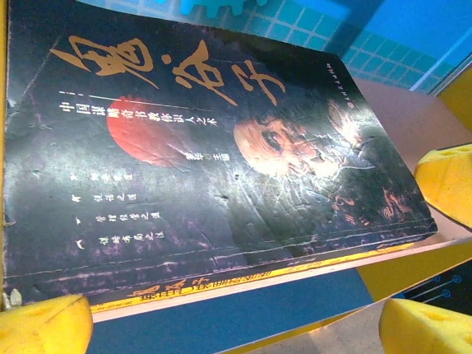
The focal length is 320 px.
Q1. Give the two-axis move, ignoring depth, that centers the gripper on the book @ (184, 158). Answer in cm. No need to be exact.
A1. 2 centimeters to the left and 3 centimeters up in the gripper frame.

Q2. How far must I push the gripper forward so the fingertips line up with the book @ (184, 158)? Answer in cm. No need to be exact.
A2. The book @ (184, 158): 6 centimeters.

